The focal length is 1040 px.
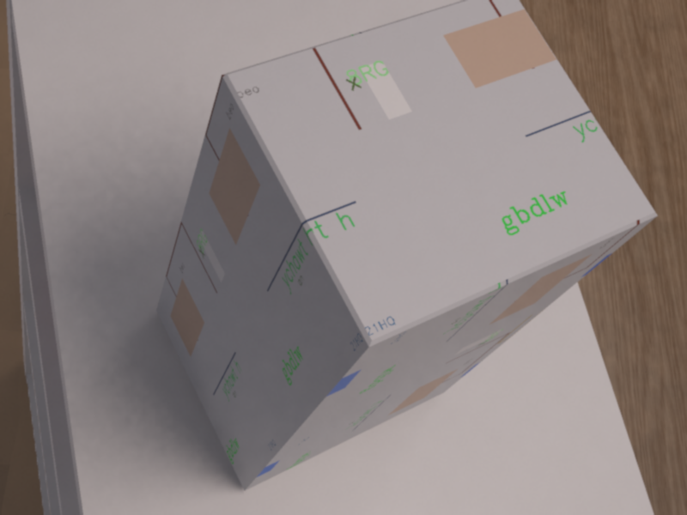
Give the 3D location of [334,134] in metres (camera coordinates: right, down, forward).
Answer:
(-0.002, -0.025, 0.211)

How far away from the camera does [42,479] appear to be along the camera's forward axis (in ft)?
2.399

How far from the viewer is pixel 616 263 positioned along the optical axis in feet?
6.866

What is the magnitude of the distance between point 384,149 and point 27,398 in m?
0.618

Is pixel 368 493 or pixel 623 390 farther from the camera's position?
pixel 623 390

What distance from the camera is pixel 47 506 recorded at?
0.725m

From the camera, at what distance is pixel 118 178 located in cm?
34.6

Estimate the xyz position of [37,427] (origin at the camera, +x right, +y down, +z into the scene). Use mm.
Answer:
(-219, 122, 744)

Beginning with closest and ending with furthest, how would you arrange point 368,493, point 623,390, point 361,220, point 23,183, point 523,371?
point 361,220, point 368,493, point 523,371, point 23,183, point 623,390

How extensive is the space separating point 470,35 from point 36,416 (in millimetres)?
596

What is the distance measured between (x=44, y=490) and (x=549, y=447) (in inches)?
18.99

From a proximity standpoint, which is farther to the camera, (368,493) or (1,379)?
(1,379)

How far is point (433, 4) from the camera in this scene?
0.412 m

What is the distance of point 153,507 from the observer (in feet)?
1.006

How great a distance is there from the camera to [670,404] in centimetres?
199.4

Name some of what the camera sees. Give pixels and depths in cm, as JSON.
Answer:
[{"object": "box", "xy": [382, 225], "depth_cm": 20.6}]

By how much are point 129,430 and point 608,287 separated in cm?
184.8

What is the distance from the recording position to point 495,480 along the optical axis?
33.8 cm
